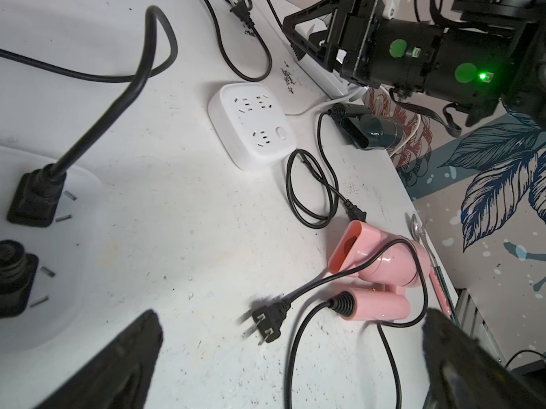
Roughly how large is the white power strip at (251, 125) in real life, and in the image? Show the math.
Physical size ≈ 9.8 cm
Endpoints: (229, 84), (272, 163)
Size in the image = √((272 − 229)² + (163 − 84)²) = 90 px
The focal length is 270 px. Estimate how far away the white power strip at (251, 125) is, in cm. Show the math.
Distance = focal length × physical size / size in the image = 270 × 9.8 / 90 = 29.4 cm
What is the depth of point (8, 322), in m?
0.131
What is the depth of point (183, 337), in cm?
20.3
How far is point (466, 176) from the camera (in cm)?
61.1
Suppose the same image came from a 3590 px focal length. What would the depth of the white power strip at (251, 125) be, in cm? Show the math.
Distance = focal length × physical size / size in the image = 3590 × 9.8 / 90 = 390.9 cm
